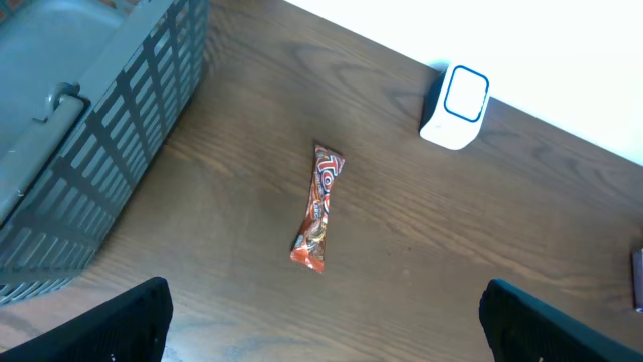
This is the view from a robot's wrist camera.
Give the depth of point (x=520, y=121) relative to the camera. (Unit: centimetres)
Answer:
67.3cm
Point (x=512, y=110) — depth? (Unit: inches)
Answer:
26.7in
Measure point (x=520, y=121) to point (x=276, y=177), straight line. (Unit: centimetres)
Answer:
52.8cm
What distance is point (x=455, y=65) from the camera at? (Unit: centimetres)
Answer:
54.5cm
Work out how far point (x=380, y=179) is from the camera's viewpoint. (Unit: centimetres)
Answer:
53.7cm
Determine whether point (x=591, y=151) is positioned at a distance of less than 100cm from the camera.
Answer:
yep
